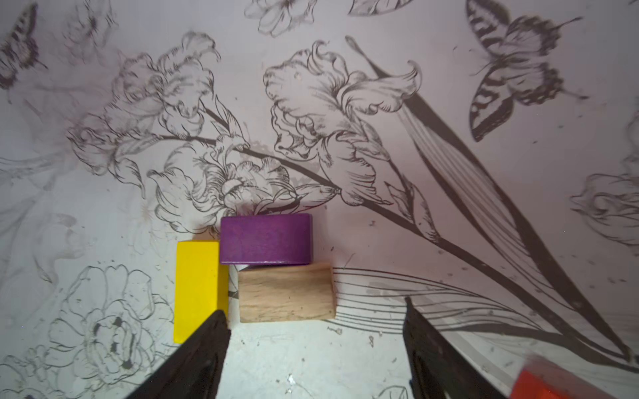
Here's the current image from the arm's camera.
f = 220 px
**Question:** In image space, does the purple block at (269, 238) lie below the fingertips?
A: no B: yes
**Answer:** A

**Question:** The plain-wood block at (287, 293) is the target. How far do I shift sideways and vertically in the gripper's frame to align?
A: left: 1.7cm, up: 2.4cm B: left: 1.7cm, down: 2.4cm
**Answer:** B

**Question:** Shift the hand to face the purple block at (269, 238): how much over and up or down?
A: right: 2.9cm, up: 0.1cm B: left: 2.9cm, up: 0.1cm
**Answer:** B

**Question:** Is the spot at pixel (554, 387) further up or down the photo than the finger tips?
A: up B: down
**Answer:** B

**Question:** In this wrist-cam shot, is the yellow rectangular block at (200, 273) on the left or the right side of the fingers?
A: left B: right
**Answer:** A

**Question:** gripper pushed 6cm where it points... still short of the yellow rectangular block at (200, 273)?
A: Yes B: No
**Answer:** B

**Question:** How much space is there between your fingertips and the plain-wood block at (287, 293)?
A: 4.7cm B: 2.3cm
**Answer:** A

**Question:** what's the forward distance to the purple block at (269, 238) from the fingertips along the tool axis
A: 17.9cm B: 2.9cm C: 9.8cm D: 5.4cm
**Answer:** D

